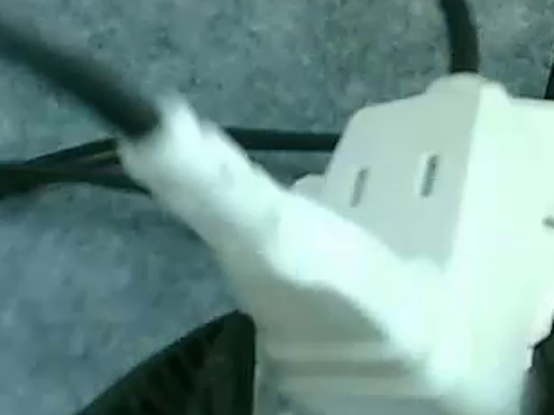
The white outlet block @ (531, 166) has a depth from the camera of 13.6 cm.
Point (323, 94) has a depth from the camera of 17.6 cm.
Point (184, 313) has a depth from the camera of 16.4 cm.
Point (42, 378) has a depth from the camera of 16.0 cm.
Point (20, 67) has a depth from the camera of 17.3 cm.
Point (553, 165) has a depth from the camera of 14.2 cm.
